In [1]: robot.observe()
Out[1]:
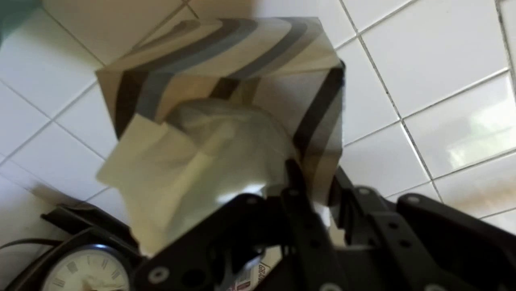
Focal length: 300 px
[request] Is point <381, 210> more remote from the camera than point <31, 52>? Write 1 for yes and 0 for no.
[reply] 0
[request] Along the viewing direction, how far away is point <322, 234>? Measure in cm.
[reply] 9.3
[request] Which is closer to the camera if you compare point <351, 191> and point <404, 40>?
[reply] point <351, 191>
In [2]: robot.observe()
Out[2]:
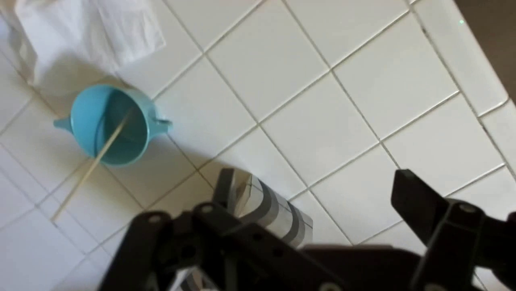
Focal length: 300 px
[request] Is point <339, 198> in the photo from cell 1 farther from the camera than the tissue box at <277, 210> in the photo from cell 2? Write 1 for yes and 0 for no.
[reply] 0
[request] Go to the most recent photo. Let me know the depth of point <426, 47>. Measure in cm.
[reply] 33.6
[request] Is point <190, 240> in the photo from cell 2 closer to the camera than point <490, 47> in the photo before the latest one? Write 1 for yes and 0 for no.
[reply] 1
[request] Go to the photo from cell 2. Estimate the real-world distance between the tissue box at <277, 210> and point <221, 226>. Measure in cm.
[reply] 27.9
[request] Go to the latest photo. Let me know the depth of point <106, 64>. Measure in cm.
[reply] 38.6
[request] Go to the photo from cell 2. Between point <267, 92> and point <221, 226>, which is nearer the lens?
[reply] point <221, 226>
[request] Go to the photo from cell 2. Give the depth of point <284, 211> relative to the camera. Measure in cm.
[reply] 38.7
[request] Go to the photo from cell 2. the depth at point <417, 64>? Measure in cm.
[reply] 34.4
